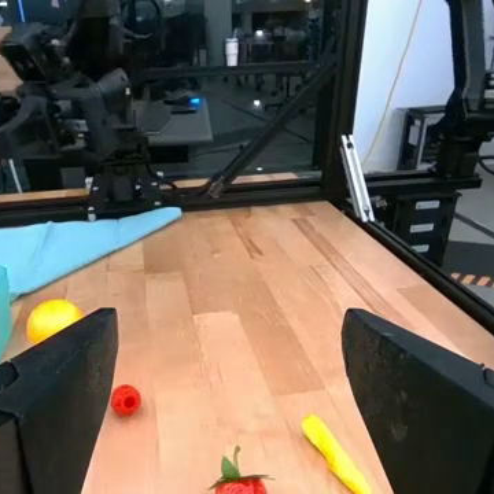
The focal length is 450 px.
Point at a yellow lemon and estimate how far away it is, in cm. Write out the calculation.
Pixel: (55, 314)
Opposite edges: (26, 331), (72, 304)
Apparent size = √((72 − 26)² + (331 − 304)²) = 53 px
Physical size ≈ 4.8 cm
Distance = focal length × physical size / apparent size = 450 × 4.8 / 53 = 40.8 cm
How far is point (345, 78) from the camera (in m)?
0.692
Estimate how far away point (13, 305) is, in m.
0.511
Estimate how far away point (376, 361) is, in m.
0.088
